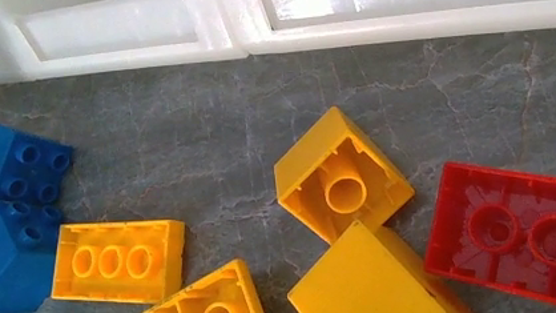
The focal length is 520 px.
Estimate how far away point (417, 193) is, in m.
0.174
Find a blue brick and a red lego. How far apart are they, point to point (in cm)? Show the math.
Blue brick: pixel (20, 165), depth ≈ 23.6 cm
Red lego: pixel (543, 239), depth ≈ 13.6 cm
Difference in the image plane ≈ 19.5 cm
Depth difference = 23.6 − 13.6 = 10.0 cm
Straight-line distance = √(difference in the image plane² + depth difference²) = √(19.5² + 10.0²) = 21.9 cm
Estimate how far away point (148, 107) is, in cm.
24.1
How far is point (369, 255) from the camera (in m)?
0.145
